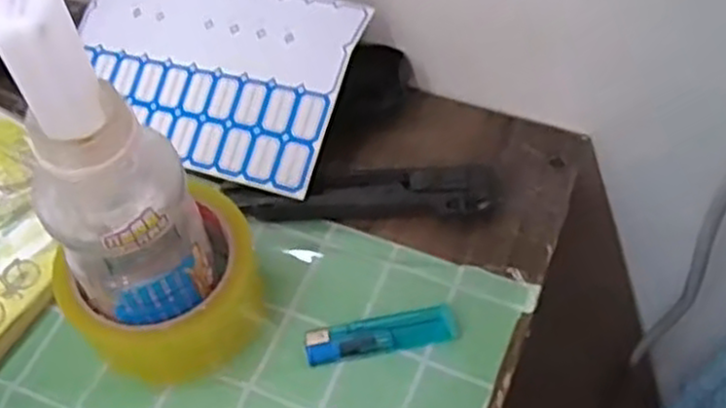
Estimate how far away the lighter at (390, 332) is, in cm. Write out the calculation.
Edges: (305, 350), (456, 321)
Physical span ≈ 8.0 cm
Apparent span = √((456 − 305)² + (350 − 321)²) = 154 px
Focal length ≈ 750 px
Depth = focal length × physical span / apparent span = 750 × 8.0 / 154 = 39.0 cm
